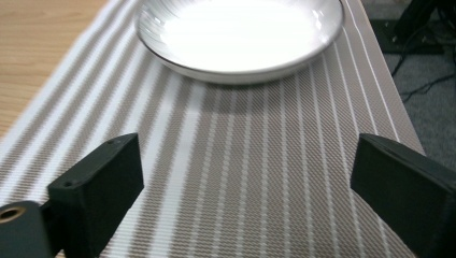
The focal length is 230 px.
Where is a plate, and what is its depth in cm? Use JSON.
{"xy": [227, 41], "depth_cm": 22.8}
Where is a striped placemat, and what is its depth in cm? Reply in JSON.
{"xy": [248, 146], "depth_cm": 16.3}
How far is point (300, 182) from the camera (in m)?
0.146
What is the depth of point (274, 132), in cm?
16.8
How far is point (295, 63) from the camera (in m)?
0.160
